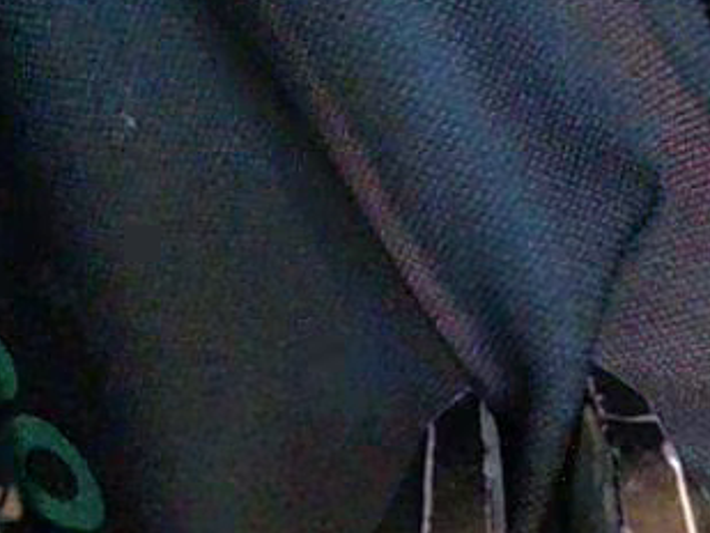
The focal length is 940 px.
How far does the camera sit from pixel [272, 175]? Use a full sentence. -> The z-distance from the camera to pixel [272, 175] is 0.099 metres.
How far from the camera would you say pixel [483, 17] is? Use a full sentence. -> The camera is separated from pixel [483, 17] by 0.087 metres.
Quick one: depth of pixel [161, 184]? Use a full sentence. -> Pixel [161, 184] is at a depth of 0.098 metres.
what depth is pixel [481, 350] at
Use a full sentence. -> Pixel [481, 350] appears at a camera distance of 0.095 metres.
